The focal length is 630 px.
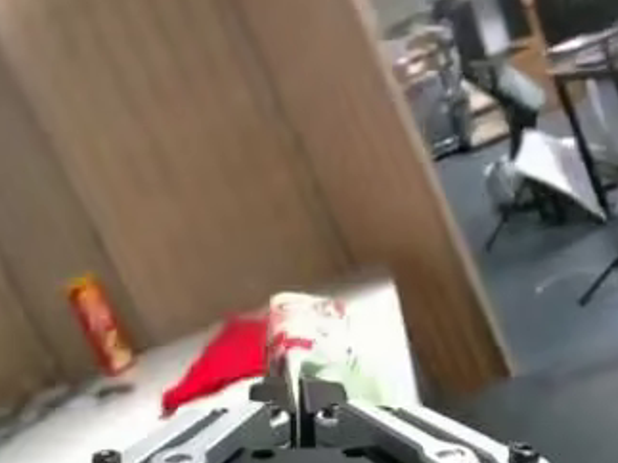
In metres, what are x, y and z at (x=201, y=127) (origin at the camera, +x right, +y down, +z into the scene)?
(-0.238, -0.230, 1.383)

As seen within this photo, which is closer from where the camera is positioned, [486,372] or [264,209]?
[486,372]

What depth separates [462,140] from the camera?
6.122 meters

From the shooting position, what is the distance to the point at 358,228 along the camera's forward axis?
1.374 metres

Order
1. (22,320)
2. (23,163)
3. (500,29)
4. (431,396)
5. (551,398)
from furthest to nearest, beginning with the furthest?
(500,29) > (22,320) > (23,163) > (431,396) > (551,398)

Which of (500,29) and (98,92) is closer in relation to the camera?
(98,92)

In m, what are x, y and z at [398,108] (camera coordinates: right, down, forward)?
(0.134, -0.186, 0.965)

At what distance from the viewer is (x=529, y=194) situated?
3.733 m

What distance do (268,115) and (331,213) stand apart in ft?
0.876

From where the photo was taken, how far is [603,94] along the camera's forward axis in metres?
3.607

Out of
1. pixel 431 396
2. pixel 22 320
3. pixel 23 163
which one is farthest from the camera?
pixel 22 320

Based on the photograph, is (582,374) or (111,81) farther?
(111,81)

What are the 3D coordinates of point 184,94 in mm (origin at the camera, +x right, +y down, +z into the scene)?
(-273, -297, 1363)

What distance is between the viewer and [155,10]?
51.89 inches

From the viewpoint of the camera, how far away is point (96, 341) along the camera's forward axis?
124.7cm

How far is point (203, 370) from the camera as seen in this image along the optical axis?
956mm

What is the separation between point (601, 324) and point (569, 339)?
122 mm

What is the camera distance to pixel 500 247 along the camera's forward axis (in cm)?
336.6

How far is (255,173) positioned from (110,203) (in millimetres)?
330

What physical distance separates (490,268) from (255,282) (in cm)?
195.9

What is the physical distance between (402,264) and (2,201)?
1.020m

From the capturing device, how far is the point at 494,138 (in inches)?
235.40

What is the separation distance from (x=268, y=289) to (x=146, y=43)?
608 millimetres
